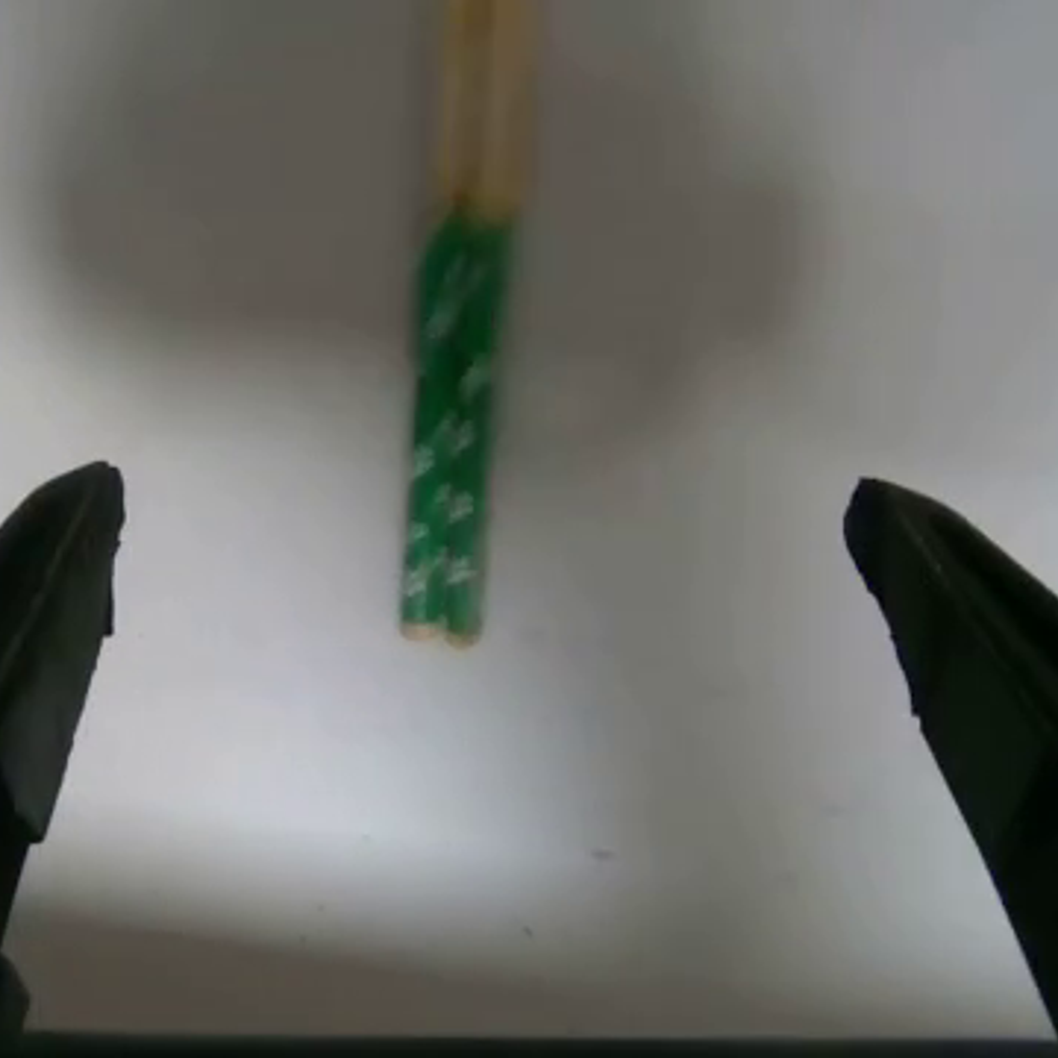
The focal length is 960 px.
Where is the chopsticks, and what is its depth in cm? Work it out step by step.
Position in the image: (462, 442)
Edges: (413, 315), (504, 324)
Span in pixels = √((504 − 413)² + (324 − 315)²) = 91 px
Real span ≈ 1.5 cm
Distance = focal length × real span / span in pixels = 960 × 1.5 / 91 = 15.8 cm
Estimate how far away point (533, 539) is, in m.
0.17
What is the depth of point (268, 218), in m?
0.15
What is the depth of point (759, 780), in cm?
18.3
